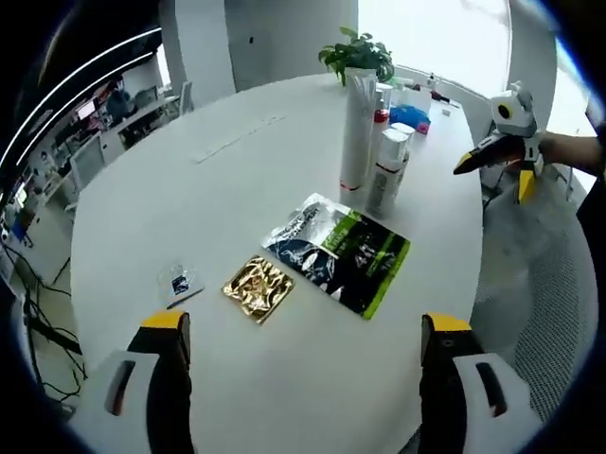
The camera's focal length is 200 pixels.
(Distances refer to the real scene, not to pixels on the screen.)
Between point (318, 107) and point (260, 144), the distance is 33 cm.
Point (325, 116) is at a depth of 54 cm.
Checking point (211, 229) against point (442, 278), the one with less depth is point (442, 278).
